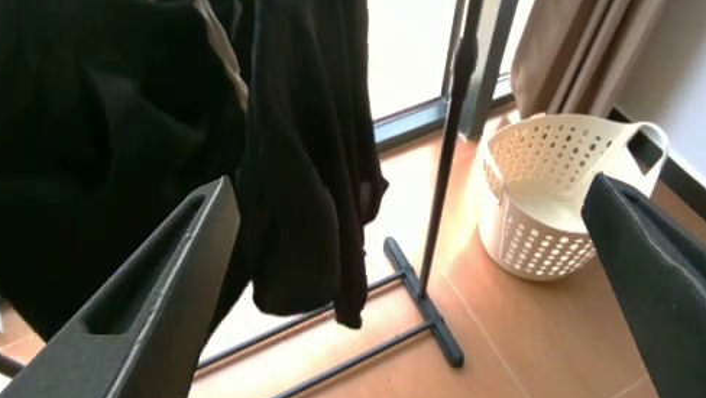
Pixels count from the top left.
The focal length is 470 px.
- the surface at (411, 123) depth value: 1680 millimeters.
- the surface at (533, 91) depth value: 1583 millimeters.
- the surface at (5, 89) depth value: 286 millimeters.
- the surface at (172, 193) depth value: 378 millimeters.
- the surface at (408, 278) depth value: 1307 millimeters.
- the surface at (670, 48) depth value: 1310 millimeters.
